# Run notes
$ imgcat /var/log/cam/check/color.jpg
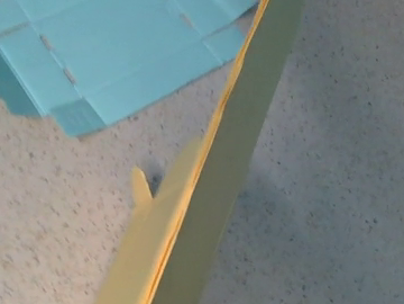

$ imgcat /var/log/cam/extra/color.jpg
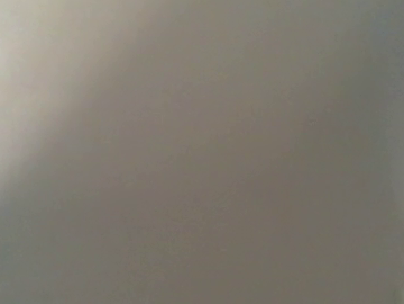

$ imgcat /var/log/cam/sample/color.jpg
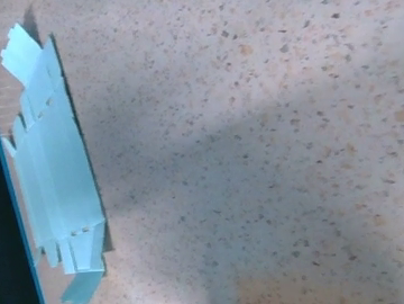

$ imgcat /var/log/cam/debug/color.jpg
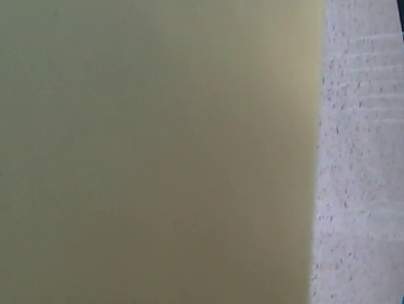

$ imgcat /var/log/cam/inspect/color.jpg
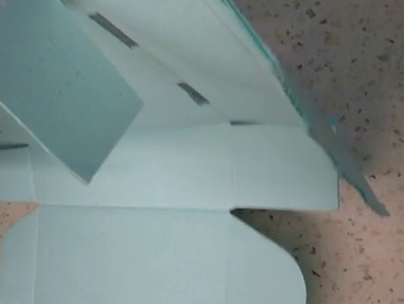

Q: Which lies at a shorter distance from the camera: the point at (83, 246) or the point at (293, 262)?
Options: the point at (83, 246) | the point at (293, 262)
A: the point at (293, 262)
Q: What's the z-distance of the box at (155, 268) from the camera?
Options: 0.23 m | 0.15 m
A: 0.23 m
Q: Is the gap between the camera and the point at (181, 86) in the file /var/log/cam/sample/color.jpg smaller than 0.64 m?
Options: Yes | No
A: Yes
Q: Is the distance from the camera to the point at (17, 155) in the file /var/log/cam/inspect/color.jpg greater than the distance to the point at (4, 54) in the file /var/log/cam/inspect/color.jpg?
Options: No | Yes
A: Yes
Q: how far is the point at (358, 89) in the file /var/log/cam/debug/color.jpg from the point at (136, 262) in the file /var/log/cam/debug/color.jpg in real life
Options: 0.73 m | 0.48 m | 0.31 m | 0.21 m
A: 0.31 m
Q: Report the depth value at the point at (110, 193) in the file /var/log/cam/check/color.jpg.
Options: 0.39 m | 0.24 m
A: 0.39 m
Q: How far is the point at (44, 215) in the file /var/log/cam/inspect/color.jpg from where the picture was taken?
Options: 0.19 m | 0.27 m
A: 0.27 m
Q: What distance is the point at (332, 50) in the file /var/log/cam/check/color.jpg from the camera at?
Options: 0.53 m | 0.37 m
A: 0.53 m
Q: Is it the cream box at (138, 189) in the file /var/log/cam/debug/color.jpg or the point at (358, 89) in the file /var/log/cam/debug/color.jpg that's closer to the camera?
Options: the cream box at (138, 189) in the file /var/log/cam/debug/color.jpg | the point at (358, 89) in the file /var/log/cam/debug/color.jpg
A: the cream box at (138, 189) in the file /var/log/cam/debug/color.jpg
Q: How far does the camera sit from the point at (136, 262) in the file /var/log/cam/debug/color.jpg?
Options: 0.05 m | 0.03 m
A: 0.05 m
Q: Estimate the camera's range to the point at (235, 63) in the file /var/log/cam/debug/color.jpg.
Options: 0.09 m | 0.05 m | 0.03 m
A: 0.05 m
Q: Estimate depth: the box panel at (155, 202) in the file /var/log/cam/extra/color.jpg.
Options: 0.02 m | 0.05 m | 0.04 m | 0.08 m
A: 0.05 m
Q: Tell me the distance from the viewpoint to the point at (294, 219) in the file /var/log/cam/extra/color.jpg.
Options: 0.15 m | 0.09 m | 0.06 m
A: 0.06 m
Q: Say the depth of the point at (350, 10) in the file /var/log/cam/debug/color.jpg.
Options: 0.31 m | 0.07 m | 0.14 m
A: 0.31 m
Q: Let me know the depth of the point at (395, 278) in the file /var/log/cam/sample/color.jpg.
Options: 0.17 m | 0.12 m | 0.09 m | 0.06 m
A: 0.17 m
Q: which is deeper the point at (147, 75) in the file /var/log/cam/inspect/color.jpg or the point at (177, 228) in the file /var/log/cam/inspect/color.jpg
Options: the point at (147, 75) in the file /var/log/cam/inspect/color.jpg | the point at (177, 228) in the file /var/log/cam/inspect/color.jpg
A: the point at (177, 228) in the file /var/log/cam/inspect/color.jpg
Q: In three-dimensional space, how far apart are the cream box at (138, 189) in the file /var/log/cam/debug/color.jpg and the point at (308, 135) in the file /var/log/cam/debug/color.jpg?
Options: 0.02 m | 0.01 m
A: 0.02 m
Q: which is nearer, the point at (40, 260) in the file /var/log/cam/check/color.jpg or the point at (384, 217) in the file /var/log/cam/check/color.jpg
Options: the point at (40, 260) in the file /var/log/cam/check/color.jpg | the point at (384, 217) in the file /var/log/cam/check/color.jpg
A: the point at (40, 260) in the file /var/log/cam/check/color.jpg
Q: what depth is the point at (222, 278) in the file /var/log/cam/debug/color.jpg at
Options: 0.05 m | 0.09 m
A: 0.05 m
